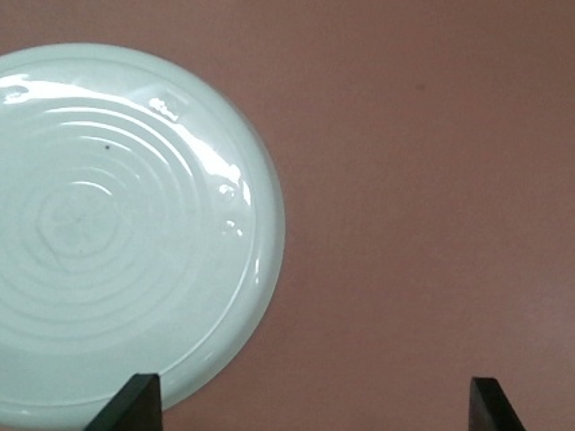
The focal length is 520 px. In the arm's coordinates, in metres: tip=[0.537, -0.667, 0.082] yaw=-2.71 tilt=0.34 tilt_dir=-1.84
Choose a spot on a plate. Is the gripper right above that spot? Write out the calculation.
Plate: at (100, 214)
Going straight down, the gripper lands at: (286, 351)
Offset right in the picture ≈ -0.084 m
Offset up in the picture ≈ 0.064 m
Picture right, in the arm's axes = (cos(yaw), sin(yaw)) = (cos(-2.71), sin(-2.71)) = (-0.908, -0.418)
Picture up, in the arm's axes = (-sin(yaw), cos(yaw)) = (0.418, -0.908)
Move = offset right × picture right + offset up × picture up = -0.084 × (-0.908, -0.418) + 0.064 × (0.418, -0.908) = (0.103, -0.023) m
New position = tip + move = (0.537, -0.667) + (0.103, -0.023) = (0.640, -0.690) m
Distance to move = √(0.103² + (-0.023)²) = 0.106 m
Lined up (within 0.02 m)? 0.106 ≥ 0.02, so no
